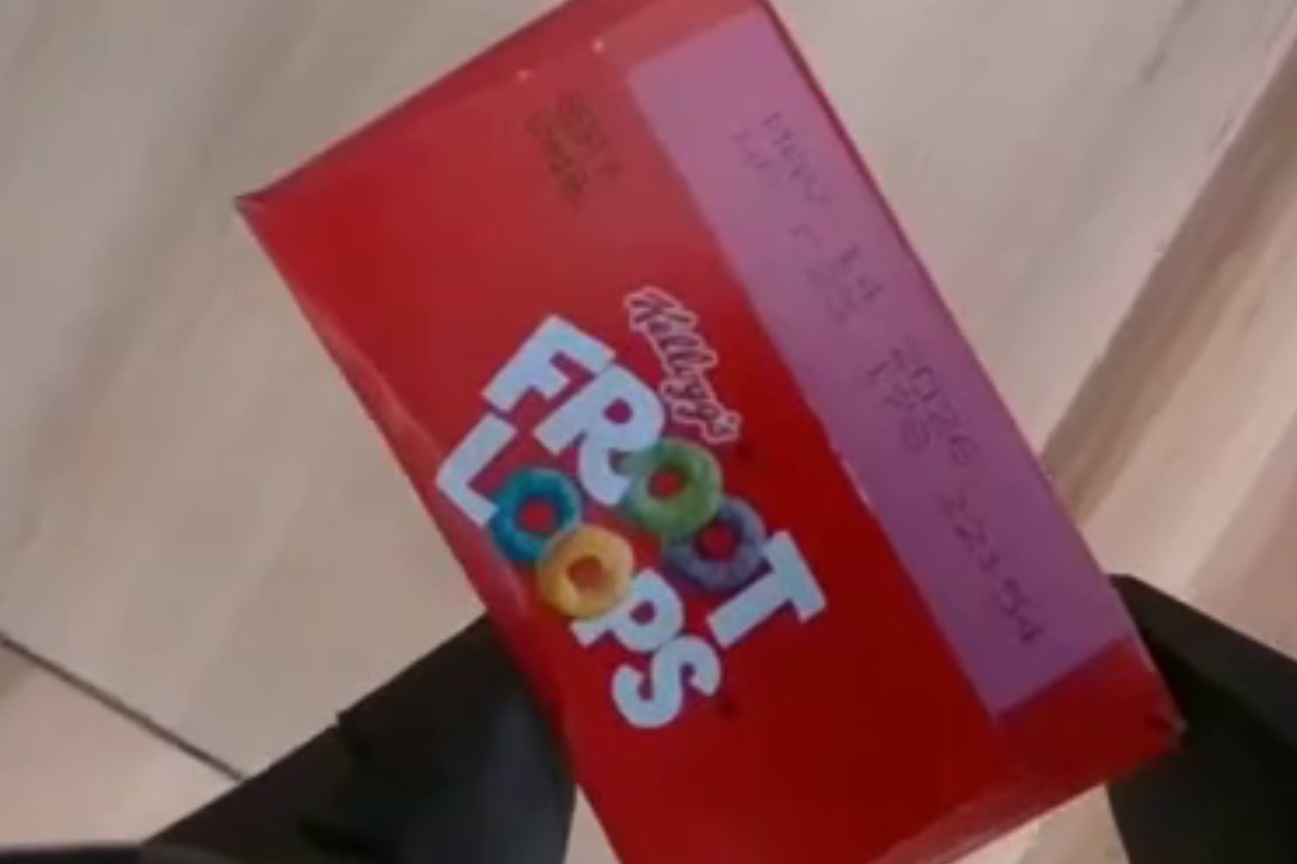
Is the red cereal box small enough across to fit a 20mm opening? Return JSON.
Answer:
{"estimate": false}
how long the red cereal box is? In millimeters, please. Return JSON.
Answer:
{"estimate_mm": 67}
